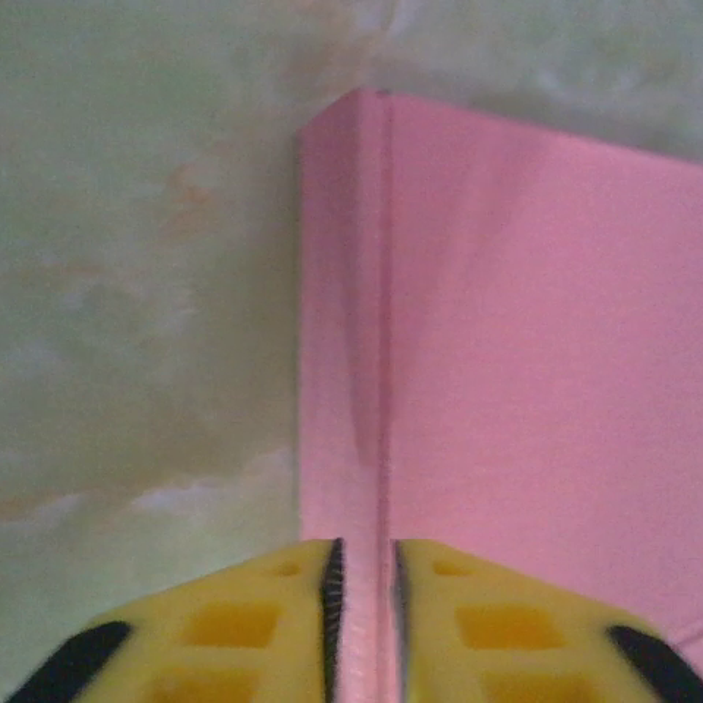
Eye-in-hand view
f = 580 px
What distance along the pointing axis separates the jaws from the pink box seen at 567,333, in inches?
around 1.9 inches
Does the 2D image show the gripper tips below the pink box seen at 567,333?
yes
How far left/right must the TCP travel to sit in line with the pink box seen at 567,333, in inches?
right: 1.8 inches
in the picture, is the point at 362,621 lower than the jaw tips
yes
